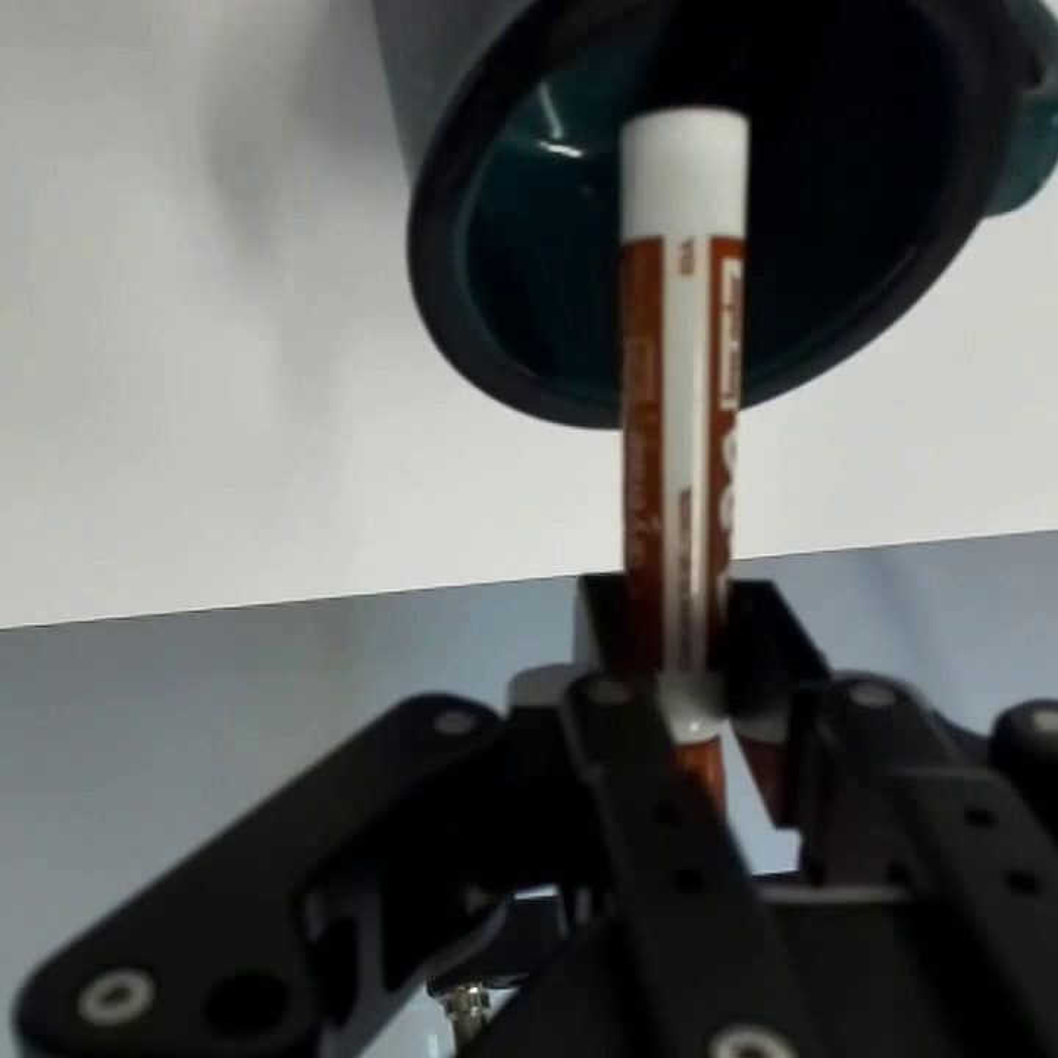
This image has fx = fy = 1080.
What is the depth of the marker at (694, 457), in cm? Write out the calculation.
Actual span ≈ 1.6 cm
Edges: (624, 457), (734, 458)
Span in the image = √((734 - 624)² + (458 - 457)²) = 110 px
Distance from the camera = focal length × actual span / span in the image = 1080 × 1.6 / 110 = 15.7 cm
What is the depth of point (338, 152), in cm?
25.9
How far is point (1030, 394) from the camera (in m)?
0.384
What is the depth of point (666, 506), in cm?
15.5
